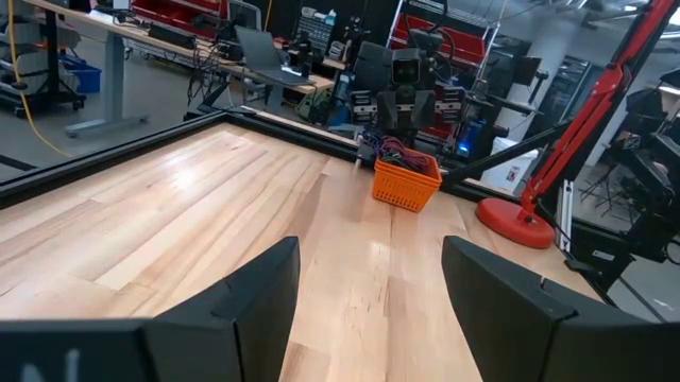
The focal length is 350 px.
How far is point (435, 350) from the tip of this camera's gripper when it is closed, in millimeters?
261

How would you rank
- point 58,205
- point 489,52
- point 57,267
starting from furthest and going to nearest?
point 489,52, point 58,205, point 57,267

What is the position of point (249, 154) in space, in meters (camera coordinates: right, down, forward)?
(-0.172, -0.073, 0.630)

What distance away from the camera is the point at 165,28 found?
6.656 ft

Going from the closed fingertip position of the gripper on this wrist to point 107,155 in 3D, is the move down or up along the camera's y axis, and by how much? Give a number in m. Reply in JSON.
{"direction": "up", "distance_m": 0.070}

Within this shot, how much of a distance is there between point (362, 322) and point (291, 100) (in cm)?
203.1

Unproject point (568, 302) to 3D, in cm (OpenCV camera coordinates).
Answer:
(4.3, 2.1, 6.4)

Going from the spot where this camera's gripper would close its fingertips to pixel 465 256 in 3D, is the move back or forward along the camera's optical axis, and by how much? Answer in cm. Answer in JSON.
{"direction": "back", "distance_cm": 1.9}

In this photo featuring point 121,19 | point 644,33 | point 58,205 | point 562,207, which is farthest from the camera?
point 121,19

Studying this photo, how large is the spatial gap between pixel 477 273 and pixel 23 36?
3214mm

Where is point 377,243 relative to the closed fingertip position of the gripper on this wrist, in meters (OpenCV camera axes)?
(0.037, 0.048, 0.360)

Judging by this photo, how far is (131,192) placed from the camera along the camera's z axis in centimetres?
41.3

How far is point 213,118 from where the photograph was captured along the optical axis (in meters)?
0.711

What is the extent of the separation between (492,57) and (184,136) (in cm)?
415.5

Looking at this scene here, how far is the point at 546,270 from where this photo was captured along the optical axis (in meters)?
0.545

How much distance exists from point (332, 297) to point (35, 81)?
10.192 feet

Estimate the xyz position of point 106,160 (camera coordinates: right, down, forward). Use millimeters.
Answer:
(-308, -44, 445)

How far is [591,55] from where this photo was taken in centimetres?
385.4

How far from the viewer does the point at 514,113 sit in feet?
12.773

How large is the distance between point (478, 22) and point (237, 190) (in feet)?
14.762

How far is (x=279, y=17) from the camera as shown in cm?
466.9

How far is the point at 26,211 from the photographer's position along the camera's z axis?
332mm

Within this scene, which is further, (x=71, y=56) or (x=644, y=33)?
(x=71, y=56)

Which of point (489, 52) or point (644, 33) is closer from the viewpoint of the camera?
point (644, 33)

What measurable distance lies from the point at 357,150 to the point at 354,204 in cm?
25.7

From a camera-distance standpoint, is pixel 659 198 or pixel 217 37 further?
pixel 217 37

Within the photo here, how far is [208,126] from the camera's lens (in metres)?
0.697
